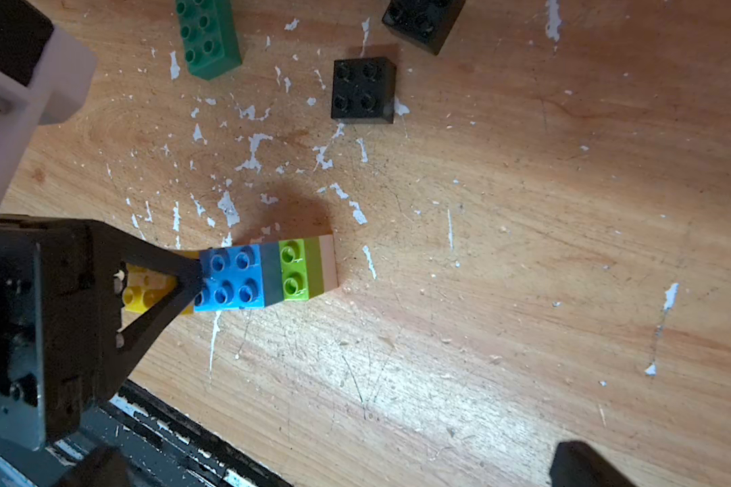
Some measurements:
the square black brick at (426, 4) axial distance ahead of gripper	20.0 centimeters
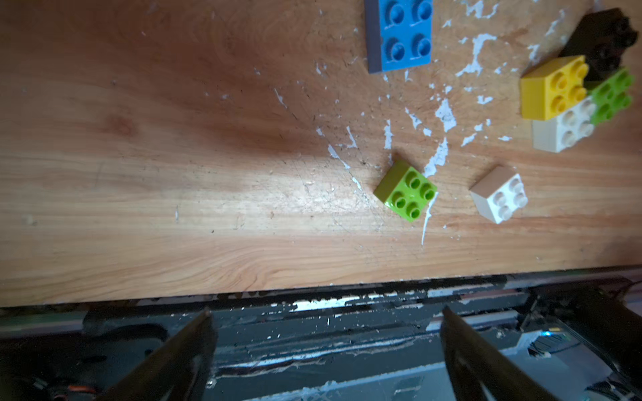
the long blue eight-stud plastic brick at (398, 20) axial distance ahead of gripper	8.5 centimeters
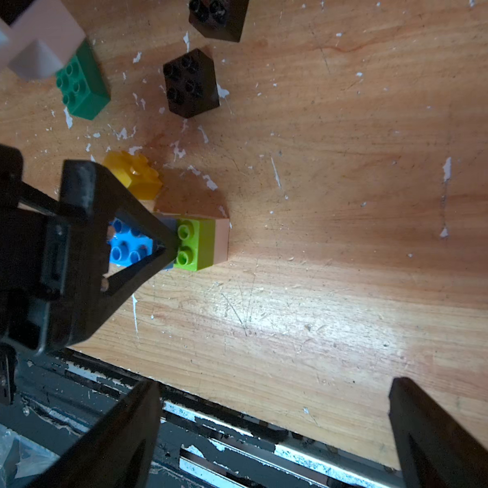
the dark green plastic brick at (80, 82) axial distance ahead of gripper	19.9 centimeters
